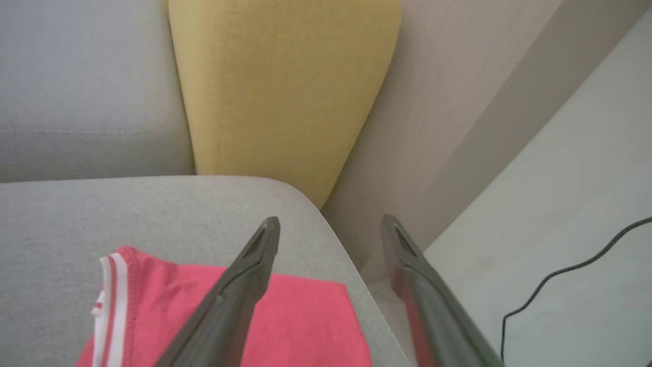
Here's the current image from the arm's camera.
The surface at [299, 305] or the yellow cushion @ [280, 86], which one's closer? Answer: surface at [299, 305]
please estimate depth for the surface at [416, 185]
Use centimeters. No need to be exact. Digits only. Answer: 46
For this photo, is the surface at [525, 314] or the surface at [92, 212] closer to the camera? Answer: surface at [92, 212]
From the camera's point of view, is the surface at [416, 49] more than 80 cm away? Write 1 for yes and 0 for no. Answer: 0
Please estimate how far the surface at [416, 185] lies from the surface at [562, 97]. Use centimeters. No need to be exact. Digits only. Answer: 27
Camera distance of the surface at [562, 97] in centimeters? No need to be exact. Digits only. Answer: 40
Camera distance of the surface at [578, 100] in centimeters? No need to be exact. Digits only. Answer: 40
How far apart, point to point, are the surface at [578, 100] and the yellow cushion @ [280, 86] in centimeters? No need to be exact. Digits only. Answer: 49
